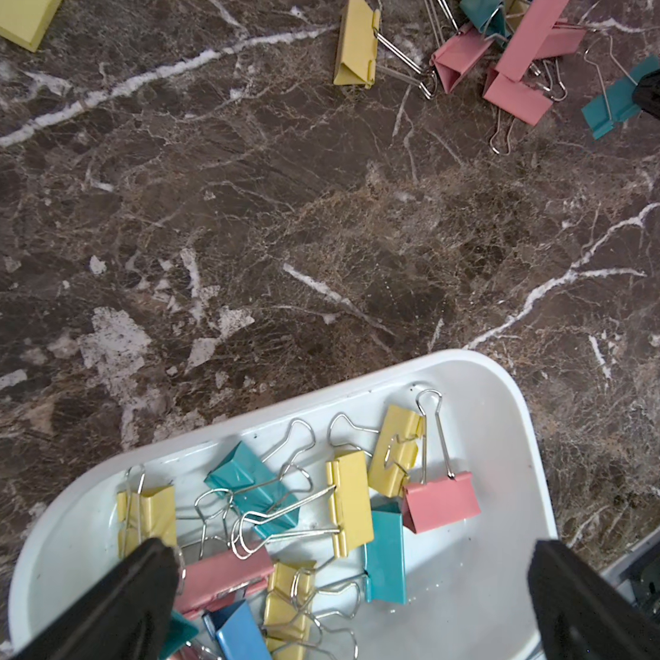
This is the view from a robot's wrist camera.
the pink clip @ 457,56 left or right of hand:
Right.
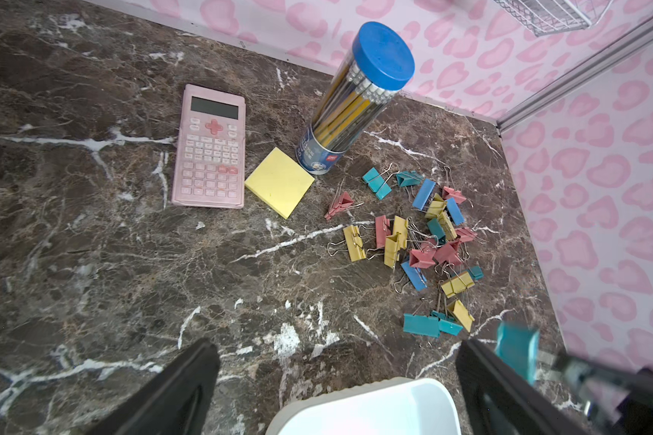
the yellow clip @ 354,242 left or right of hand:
Right.
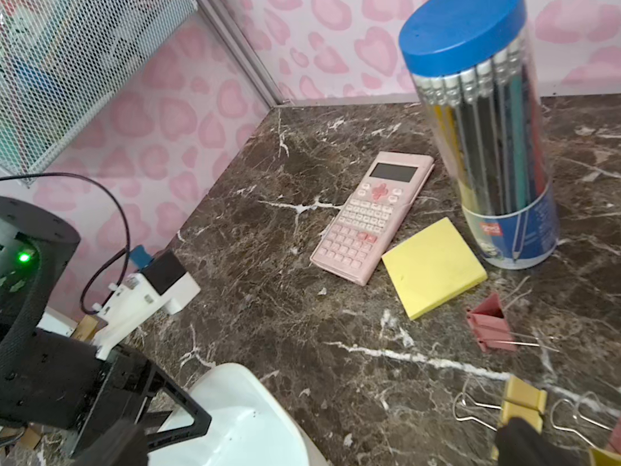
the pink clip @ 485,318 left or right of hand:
Right.
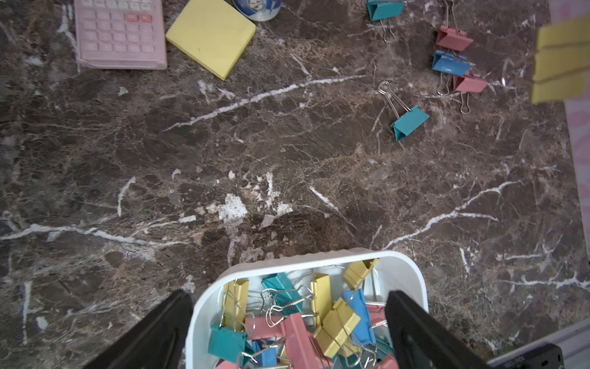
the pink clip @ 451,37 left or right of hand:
Right.
